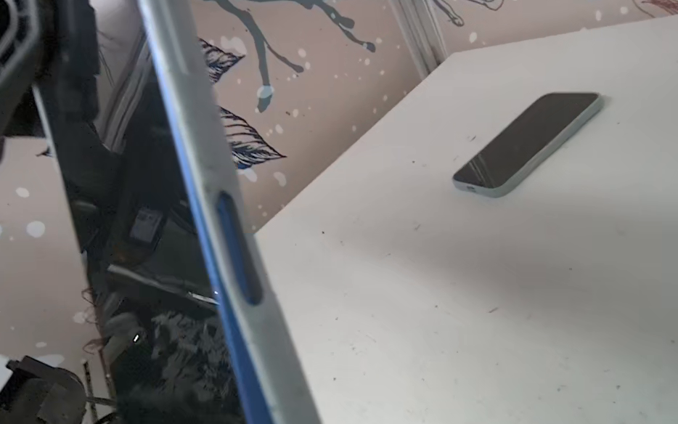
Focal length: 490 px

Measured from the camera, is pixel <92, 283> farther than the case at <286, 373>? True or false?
true
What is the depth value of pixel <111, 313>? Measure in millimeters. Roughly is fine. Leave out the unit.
128
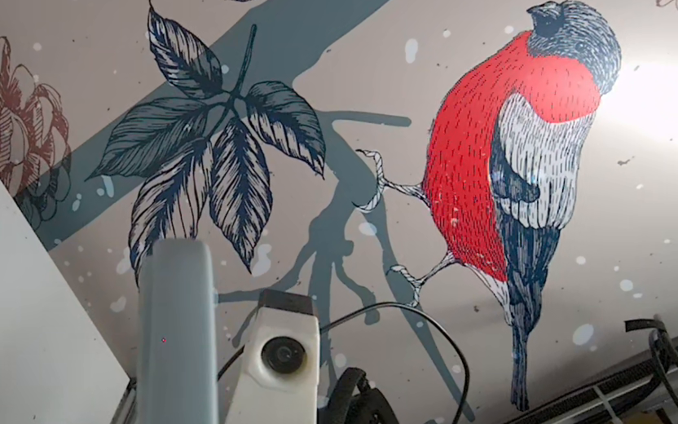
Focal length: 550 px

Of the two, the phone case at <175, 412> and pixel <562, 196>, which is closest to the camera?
phone case at <175, 412>
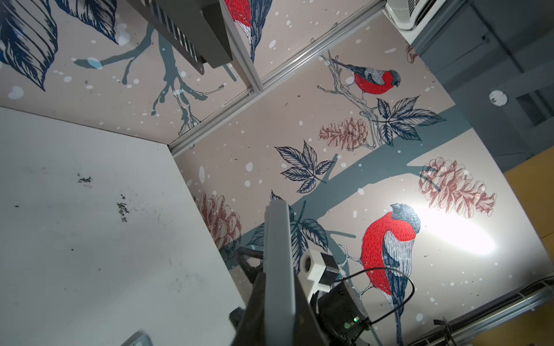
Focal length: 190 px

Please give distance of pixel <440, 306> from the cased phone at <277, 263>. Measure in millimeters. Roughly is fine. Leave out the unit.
886
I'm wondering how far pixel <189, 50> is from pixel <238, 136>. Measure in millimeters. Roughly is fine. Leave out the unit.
470
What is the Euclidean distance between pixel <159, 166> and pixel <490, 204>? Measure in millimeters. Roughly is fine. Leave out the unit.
1073
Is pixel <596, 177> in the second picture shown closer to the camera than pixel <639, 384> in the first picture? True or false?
false
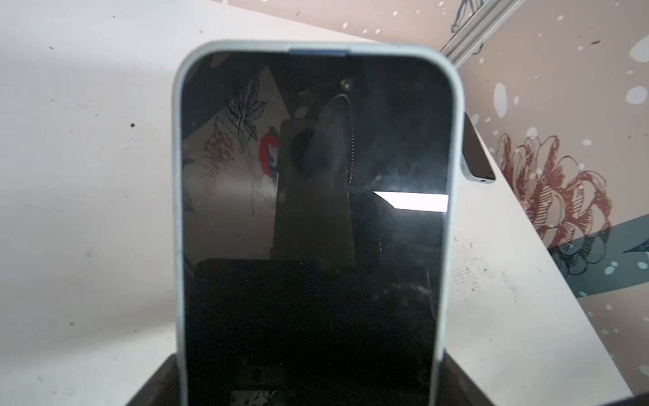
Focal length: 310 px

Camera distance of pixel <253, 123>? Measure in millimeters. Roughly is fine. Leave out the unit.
76
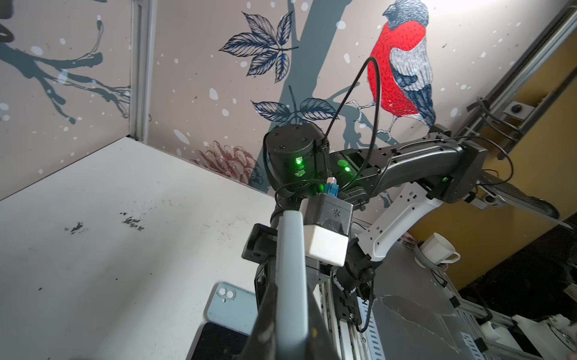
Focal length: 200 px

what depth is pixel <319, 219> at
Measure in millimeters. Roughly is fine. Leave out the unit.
147
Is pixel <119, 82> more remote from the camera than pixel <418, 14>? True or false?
true
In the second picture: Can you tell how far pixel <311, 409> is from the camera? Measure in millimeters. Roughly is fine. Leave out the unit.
285
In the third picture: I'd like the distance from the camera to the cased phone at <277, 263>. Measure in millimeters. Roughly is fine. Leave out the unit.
81
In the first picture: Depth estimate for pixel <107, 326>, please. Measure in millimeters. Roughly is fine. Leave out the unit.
131
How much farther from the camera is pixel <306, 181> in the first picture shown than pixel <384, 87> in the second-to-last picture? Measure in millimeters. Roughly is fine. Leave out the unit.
793
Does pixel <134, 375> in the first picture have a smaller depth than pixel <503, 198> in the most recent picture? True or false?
true
